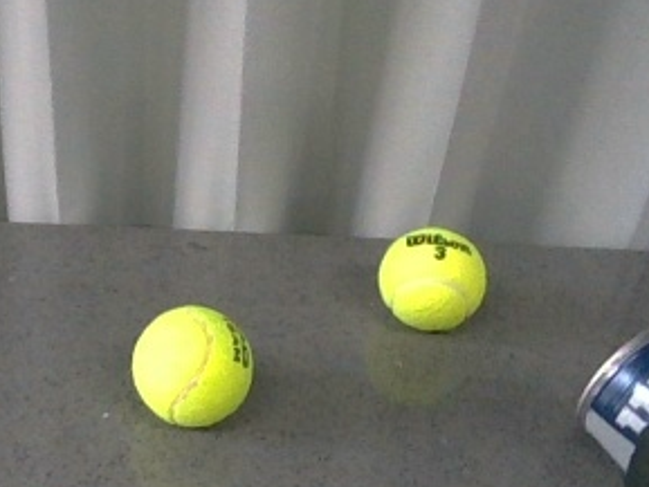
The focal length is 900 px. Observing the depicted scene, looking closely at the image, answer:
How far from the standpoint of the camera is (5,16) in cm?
59.7

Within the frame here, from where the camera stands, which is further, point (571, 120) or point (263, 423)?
point (571, 120)

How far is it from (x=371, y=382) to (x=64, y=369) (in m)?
0.190

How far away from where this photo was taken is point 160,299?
614 millimetres

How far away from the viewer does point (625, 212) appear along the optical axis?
0.747 meters

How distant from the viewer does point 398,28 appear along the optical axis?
653mm

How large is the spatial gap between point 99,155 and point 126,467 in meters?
0.290

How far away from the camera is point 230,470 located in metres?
0.477

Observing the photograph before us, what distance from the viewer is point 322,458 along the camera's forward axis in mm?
497

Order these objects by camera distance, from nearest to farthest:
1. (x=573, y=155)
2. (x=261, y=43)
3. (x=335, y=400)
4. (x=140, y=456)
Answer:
(x=140, y=456) → (x=335, y=400) → (x=261, y=43) → (x=573, y=155)

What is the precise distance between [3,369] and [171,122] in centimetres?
23.9

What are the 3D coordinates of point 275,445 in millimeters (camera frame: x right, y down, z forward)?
(-28, 113, 500)

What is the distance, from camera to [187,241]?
27.14 inches

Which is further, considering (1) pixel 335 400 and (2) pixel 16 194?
(2) pixel 16 194

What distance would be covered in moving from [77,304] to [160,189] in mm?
145

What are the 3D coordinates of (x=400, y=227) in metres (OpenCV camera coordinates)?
(0.058, -0.012, 0.731)

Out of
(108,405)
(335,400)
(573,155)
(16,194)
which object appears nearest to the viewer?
(108,405)

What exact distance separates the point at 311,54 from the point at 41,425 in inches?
12.94

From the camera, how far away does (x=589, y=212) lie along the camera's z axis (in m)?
0.753

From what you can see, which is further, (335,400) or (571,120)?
(571,120)

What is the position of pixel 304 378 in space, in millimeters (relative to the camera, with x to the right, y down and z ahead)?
(-14, 83, 559)

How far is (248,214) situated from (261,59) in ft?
0.421

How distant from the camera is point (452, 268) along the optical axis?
0.595m
